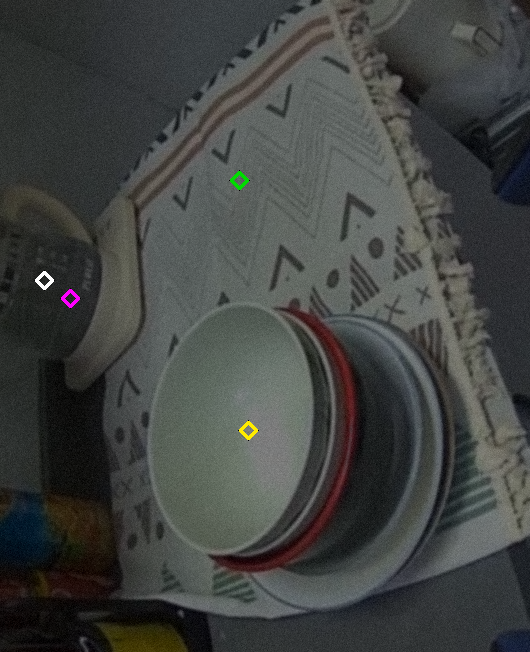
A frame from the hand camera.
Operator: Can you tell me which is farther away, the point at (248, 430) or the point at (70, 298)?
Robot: The point at (70, 298).
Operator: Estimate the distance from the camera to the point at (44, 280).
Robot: 70.2 cm.
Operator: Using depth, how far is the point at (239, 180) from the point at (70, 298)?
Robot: 22.2 cm.
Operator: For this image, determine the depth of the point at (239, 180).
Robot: 68.3 cm.
